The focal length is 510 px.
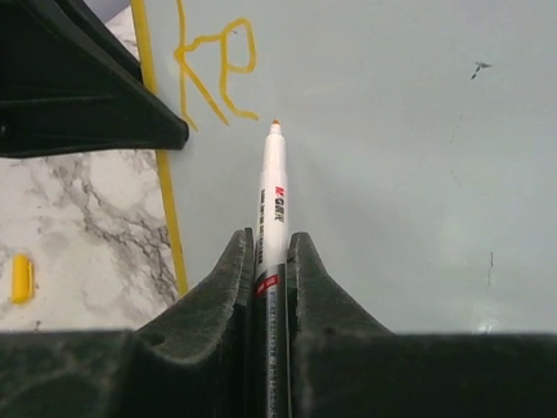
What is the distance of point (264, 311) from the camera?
4.43 inches

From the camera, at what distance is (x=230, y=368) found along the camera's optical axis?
74 millimetres

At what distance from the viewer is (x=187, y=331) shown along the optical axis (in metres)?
0.080

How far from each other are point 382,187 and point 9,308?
336mm

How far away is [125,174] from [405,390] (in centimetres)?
46.2

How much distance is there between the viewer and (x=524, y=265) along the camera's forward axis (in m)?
0.209

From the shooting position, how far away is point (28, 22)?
18.4 cm

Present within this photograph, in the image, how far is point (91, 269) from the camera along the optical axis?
1.374 feet

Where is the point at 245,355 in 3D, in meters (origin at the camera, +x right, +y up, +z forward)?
(-0.006, -0.026, 0.091)

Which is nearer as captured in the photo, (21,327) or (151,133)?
(151,133)

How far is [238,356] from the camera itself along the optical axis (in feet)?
0.274

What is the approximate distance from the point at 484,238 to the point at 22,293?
355mm

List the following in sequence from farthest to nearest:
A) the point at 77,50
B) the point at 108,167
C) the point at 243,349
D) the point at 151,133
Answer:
the point at 108,167 → the point at 151,133 → the point at 77,50 → the point at 243,349

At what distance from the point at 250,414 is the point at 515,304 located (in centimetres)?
16.6

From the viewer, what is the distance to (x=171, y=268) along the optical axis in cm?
40.9

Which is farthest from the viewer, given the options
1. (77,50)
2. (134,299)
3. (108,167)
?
(108,167)

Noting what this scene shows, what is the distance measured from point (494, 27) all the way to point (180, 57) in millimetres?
123

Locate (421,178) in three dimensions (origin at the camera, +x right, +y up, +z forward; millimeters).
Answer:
(58, 13, 202)

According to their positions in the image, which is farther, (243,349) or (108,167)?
(108,167)

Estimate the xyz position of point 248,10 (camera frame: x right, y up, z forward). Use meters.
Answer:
(-0.011, 0.076, 0.189)

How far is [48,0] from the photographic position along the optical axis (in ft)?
0.608

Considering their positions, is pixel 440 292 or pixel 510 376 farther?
pixel 440 292
